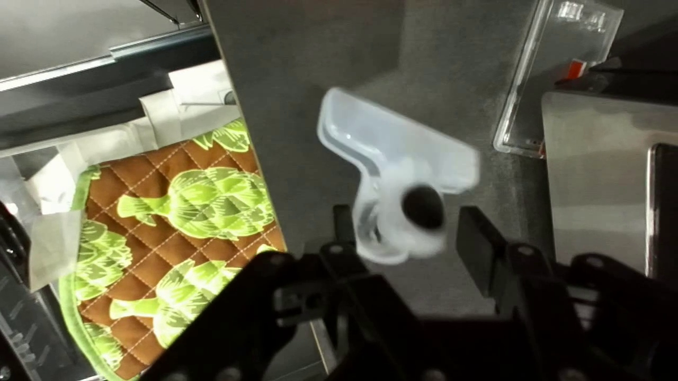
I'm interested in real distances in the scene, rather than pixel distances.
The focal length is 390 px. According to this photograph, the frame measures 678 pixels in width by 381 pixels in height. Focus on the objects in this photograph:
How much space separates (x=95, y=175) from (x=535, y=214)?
28.8 cm

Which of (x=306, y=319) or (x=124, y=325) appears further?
(x=124, y=325)

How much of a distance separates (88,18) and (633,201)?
1.075 m

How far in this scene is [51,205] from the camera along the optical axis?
290 mm

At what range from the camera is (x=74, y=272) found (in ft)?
0.836

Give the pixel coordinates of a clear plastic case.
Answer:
(561,69)

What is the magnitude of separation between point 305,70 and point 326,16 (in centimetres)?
2.7

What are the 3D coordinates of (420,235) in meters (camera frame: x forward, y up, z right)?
(0.156, -0.018, 0.033)

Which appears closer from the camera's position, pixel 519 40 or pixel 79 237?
pixel 519 40

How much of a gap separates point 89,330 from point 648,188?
33.9cm

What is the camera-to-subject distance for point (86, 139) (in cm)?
28.7

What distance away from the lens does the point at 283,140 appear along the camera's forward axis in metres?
0.196

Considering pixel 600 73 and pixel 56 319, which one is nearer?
pixel 600 73

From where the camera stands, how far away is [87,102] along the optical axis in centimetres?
27.3

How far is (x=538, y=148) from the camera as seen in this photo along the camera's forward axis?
241 millimetres

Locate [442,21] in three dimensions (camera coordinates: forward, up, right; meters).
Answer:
(0.201, 0.088, 0.053)

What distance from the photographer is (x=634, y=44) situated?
236 millimetres

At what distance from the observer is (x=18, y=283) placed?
292 mm

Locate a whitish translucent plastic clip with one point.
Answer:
[397,143]
